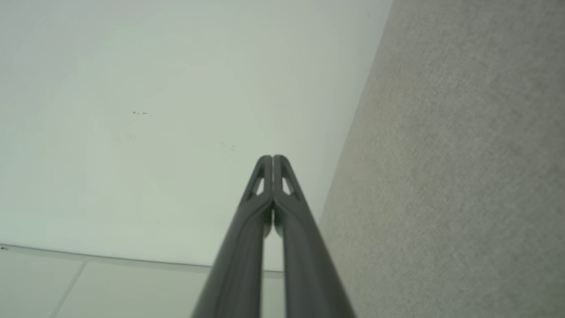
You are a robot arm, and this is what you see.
Q1. Looking at this photo, what's the depth of the point at [488, 294] in cm? Number only.
A1. 15.5

Q2. For this photo, is the point at [484, 304] or the point at [251, 115] closer to the camera?
A2. point at [484, 304]

Q3. Not the pixel distance, the real one: how far is the point at [369, 299] from the point at [488, 294] in cm? Number only.
A3. 16.7

Q4. Looking at this photo, is the point at [38, 187] farther from the camera than the point at [375, 277]? Reply YES or NO.
A4. YES.

Q5. Report the depth value at the point at [369, 299]. I need it in cm. Number only.
A5. 29.9

Q6. does the point at [468, 69] exceed 40cm in distance from the camera
Reply YES or NO.
A6. NO.

Q7. How far from the point at [375, 277] is the point at [468, 69] in cm? Number only.
A7. 22.9

Q8. Tell me the distance between the point at [251, 115] and the point at [38, 187]. I need it in cm. Number only.
A8. 78.9

